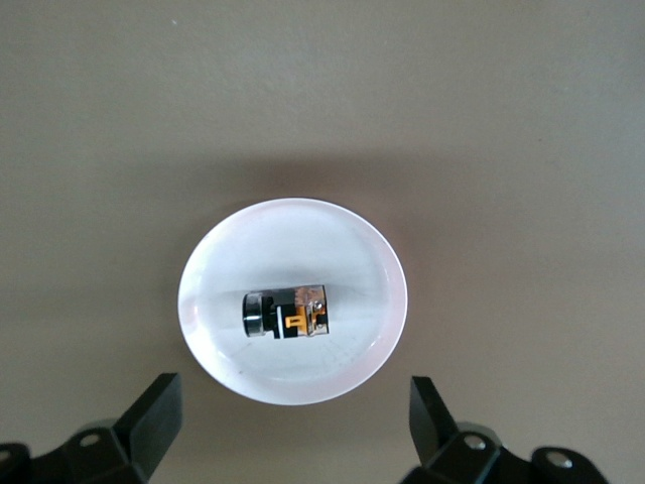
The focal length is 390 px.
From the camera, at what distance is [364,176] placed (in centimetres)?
30.9

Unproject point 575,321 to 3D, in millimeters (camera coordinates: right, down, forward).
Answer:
(238, 73, 366)

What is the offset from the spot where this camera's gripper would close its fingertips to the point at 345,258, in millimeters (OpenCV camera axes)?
(28, -47, 161)

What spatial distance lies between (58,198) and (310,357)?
0.242 metres

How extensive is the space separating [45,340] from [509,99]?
0.428 meters

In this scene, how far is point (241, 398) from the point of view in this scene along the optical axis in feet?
1.186

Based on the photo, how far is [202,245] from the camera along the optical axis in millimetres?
295

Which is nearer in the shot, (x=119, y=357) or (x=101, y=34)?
(x=101, y=34)

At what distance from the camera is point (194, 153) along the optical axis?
0.293m

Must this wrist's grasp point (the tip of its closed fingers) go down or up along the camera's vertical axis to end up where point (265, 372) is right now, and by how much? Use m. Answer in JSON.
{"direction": "down", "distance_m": 0.056}

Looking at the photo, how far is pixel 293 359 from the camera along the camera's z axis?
0.351 m

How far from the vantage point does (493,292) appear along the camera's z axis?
0.350 m

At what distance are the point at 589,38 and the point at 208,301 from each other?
36.1 centimetres

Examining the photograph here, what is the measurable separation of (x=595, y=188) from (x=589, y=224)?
0.032 m

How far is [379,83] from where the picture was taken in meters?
0.289

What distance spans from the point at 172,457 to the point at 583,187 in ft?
1.471

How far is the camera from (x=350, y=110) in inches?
11.54

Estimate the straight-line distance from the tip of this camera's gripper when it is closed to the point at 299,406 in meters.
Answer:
0.227

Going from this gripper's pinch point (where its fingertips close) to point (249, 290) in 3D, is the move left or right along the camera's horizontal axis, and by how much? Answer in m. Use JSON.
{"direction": "left", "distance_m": 0.053}

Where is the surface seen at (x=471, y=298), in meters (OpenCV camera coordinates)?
(0.131, 0.050, 0.350)

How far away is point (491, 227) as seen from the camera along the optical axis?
0.330 m

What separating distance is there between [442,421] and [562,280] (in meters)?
0.298

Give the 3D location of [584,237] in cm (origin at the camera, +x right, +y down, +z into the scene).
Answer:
(22.8, -0.6, 34.1)

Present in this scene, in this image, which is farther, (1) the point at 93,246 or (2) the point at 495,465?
(1) the point at 93,246

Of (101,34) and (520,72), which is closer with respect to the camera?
(101,34)

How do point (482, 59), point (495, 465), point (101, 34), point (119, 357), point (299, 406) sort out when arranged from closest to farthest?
point (495, 465)
point (101, 34)
point (482, 59)
point (119, 357)
point (299, 406)

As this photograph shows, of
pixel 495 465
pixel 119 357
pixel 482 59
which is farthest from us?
pixel 119 357
